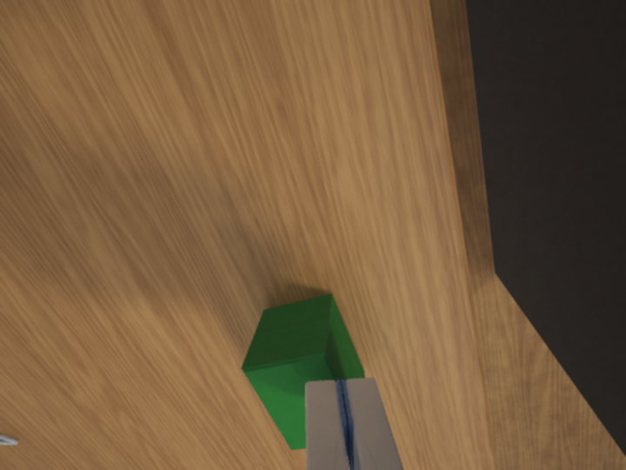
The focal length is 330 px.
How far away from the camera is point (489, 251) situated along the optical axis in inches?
38.93

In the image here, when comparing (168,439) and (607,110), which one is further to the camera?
(607,110)

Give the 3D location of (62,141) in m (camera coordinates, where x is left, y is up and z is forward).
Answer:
(0.109, 0.041, 0.142)

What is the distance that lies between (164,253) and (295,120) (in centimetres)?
9.3

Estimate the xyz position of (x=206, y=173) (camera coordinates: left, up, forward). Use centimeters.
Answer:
(4.6, 2.6, 14.1)

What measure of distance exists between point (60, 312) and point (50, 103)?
0.118 meters

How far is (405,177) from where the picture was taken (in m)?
0.132

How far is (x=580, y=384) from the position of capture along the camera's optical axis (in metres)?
0.624

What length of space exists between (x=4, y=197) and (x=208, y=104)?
0.384 feet

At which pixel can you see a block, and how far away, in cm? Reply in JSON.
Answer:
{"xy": [298, 359], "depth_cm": 12.8}

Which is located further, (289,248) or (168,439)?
(168,439)

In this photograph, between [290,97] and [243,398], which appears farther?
[243,398]

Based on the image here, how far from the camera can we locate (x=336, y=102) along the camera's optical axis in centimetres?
12.3

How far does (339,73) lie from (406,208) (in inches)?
2.33

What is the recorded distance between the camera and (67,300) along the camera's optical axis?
18.4cm

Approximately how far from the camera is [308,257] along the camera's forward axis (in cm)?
15.4

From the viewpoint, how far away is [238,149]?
13.5 centimetres

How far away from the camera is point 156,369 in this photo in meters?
0.201
